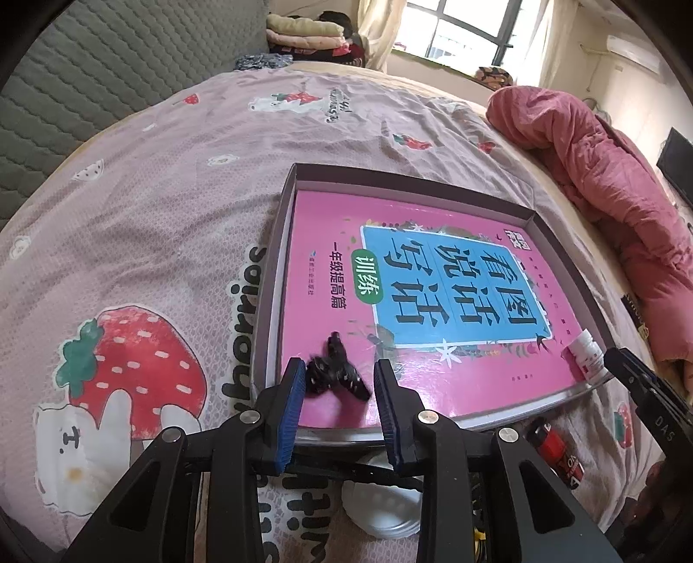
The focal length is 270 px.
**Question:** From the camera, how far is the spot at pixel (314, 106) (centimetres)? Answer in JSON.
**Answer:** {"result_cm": 43.0}

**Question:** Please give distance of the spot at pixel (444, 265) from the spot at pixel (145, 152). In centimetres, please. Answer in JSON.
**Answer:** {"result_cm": 39.9}

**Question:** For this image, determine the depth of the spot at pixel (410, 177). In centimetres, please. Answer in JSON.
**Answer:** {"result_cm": 24.1}

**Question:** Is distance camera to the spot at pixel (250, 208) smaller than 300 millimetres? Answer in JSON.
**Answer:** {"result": true}

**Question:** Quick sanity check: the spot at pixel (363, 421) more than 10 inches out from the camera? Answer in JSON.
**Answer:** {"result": false}

